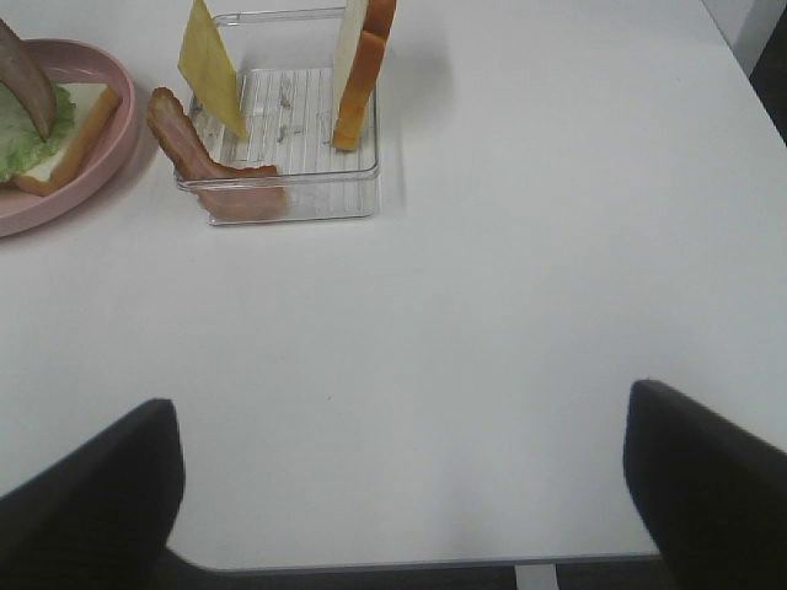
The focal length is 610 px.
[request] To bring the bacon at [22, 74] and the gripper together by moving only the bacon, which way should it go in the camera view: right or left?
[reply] right
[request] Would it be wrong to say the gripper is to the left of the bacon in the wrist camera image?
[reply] yes
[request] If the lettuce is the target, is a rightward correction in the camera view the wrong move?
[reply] yes
